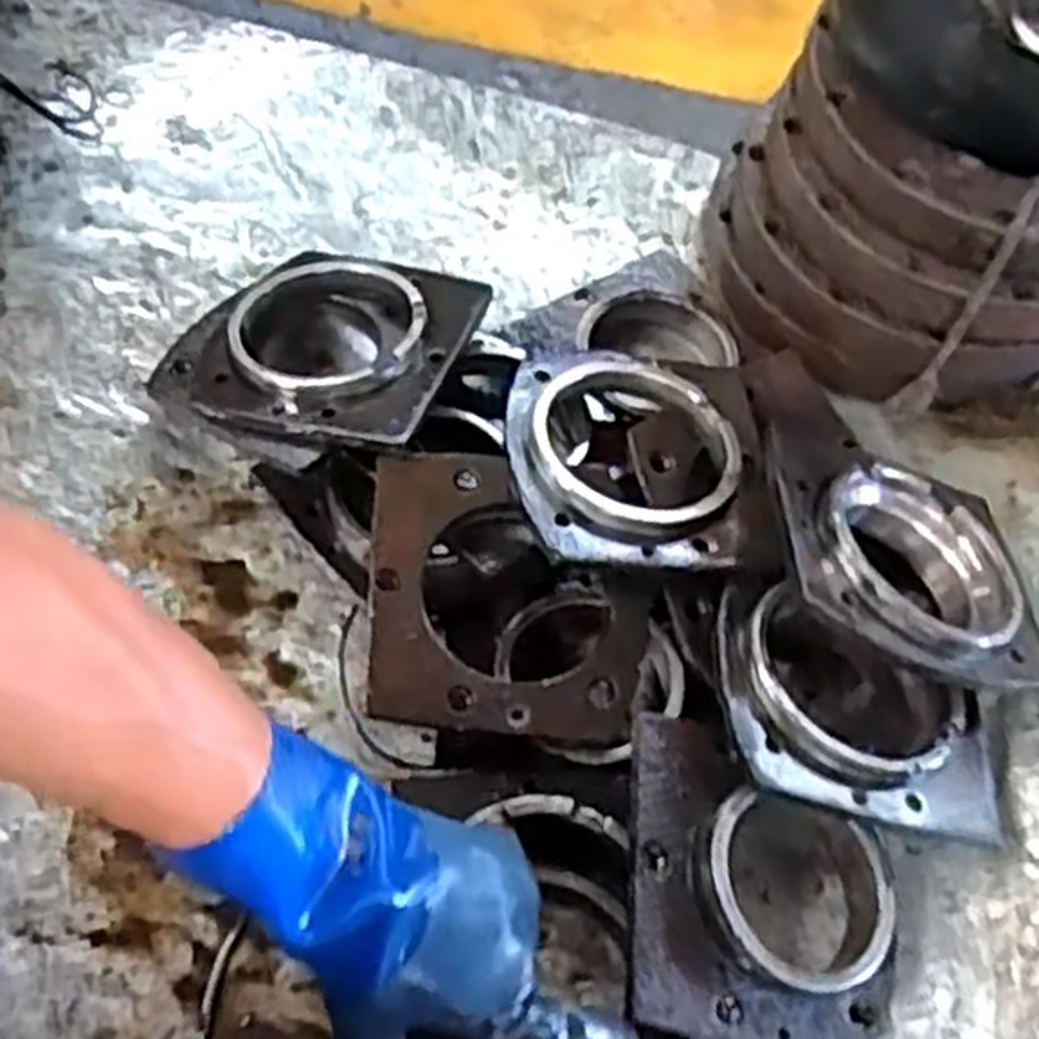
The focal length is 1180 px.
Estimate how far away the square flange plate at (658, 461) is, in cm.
66.1
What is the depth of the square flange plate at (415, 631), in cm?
63.7
